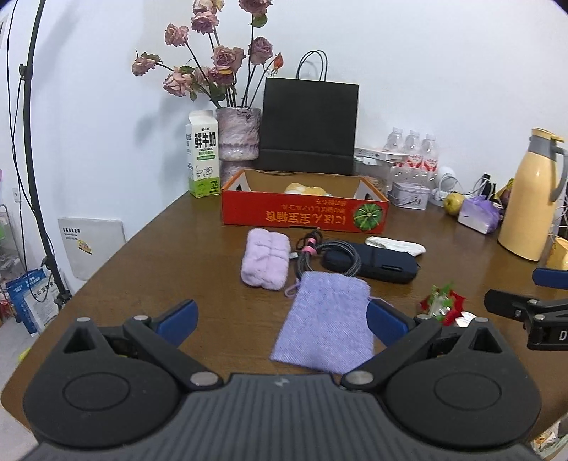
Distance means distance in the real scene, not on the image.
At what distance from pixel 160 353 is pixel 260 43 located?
655 mm

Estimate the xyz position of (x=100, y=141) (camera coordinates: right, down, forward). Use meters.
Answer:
(-0.684, -0.358, 0.779)

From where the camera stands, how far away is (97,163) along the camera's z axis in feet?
2.671

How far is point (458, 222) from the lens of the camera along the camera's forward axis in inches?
24.52

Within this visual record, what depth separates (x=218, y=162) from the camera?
0.678 m

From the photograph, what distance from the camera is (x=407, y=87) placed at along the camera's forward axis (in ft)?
2.228

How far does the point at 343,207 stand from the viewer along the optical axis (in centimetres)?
49.3

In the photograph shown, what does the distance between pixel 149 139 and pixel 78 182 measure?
0.414m

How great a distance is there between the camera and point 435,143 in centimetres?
73.3

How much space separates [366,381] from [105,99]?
1.080 m

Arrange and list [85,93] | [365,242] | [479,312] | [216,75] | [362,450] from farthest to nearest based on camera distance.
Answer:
1. [85,93]
2. [216,75]
3. [365,242]
4. [479,312]
5. [362,450]

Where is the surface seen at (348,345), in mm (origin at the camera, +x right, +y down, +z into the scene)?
(66, 110, 246)

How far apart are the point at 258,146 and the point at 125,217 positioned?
2.009ft

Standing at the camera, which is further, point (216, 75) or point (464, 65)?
point (464, 65)

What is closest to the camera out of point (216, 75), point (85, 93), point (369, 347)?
point (369, 347)

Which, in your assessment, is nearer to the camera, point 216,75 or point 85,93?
point 216,75

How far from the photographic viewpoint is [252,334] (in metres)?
0.263

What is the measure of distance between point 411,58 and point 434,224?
542 mm

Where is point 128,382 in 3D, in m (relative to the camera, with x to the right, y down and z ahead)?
(-0.038, 0.036, 0.050)

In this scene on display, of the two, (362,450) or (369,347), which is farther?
(369,347)

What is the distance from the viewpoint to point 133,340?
0.076 meters

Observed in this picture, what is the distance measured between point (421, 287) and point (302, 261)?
18.2 cm

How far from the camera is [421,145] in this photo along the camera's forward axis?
29.43 inches
